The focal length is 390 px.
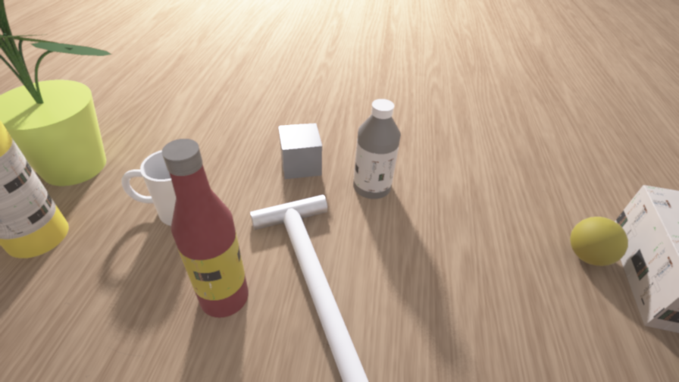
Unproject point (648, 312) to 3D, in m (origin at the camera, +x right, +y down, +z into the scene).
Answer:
(0.380, 0.150, 0.485)

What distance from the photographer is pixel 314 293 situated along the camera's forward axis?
0.48 meters

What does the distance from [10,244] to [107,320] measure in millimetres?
172

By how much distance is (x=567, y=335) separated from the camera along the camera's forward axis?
1.556 ft

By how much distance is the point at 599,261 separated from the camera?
520mm

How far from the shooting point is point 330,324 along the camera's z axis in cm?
44.6

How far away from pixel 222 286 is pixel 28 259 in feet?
0.97

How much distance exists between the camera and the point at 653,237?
0.50m

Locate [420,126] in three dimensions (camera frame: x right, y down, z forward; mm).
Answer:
(160, -129, 781)

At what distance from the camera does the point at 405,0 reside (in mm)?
1311

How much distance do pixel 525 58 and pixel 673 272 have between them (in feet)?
2.38

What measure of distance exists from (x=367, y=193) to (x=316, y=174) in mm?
96

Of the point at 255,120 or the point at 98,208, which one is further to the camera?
the point at 255,120

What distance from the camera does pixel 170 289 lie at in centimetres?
49.6

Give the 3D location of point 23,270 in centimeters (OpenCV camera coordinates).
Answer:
(-40.7, 10.3, 50.6)

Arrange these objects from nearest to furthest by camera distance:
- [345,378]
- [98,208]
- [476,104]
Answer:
[345,378], [98,208], [476,104]

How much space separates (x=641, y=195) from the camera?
54.0 cm

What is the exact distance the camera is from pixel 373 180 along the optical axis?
601mm

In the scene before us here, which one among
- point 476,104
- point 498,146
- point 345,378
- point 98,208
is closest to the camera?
point 345,378

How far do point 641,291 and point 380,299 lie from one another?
1.100 feet

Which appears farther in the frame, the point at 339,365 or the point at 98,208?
the point at 98,208

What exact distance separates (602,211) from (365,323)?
17.23 inches
